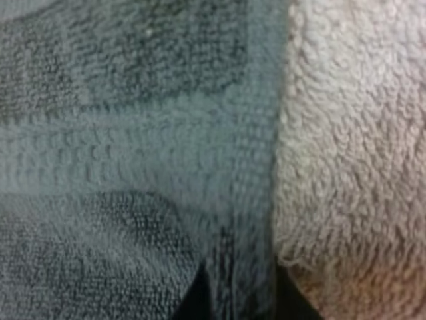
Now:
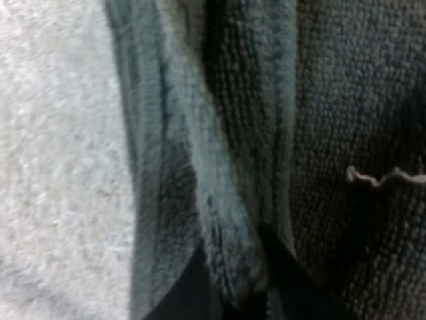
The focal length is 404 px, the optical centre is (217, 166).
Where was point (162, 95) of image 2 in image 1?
out of view
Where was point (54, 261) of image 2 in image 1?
out of view
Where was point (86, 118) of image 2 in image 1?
out of view
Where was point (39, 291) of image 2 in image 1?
out of view
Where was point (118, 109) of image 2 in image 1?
out of view
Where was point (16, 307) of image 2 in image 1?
out of view
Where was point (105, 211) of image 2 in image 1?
out of view
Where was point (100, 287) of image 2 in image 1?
out of view
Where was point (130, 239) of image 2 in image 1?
out of view
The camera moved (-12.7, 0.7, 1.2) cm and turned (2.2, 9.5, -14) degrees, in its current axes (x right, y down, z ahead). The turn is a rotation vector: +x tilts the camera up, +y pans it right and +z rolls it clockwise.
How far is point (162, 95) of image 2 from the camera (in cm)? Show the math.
In image 1: out of view, so can't triangulate
Estimated depth: about 12.9 cm
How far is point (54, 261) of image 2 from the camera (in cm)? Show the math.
In image 1: out of view, so can't triangulate
Estimated depth: about 16.2 cm
